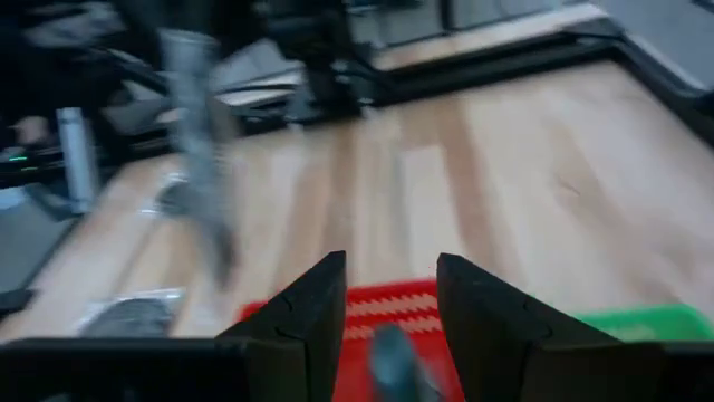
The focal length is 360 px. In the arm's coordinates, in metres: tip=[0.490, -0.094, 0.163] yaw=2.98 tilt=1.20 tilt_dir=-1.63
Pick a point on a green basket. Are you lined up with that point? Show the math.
Green basket: pixel (671, 322)
Where the gripper would land, going straight down: (418, 352)
Error right in the image ≈ 0.127 m
Error up in the image ≈ 0.029 m
Image right, in the arm's axes = (cos(yaw), sin(yaw)) = (cos(2.98), sin(2.98)) = (-0.987, 0.161)
Image up, in the arm's axes = (-sin(yaw), cos(yaw)) = (-0.161, -0.987)
Move = error right × image right + error up × image up = 0.127 × (-0.987, 0.161) + 0.029 × (-0.161, -0.987) = (-0.130, -0.008) m
New position = tip + move = (0.490, -0.094) + (-0.130, -0.008) = (0.360, -0.102) m
Distance to move = √((-0.130)² + (-0.008)²) = 0.130 m
Lined up (within 0.02 m)? 0.130 ≥ 0.02, so no
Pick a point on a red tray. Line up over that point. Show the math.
Red tray: pixel (399, 303)
Where the gripper would land, going straight down: (418, 352)
Error right in the image ≈ -0.014 m
Error up in the image ≈ 0.067 m
Image right, in the arm's axes = (cos(yaw), sin(yaw)) = (cos(2.98), sin(2.98)) = (-0.987, 0.161)
Image up, in the arm's axes = (-sin(yaw), cos(yaw)) = (-0.161, -0.987)
Move = error right × image right + error up × image up = -0.014 × (-0.987, 0.161) + 0.067 × (-0.161, -0.987) = (0.003, -0.068) m
New position = tip + move = (0.490, -0.094) + (0.003, -0.068) = (0.493, -0.162) m
Distance to move = √(0.003² + (-0.068)²) = 0.068 m
Lined up before moving (within 0.02 m)? 0.068 ≥ 0.02, so no
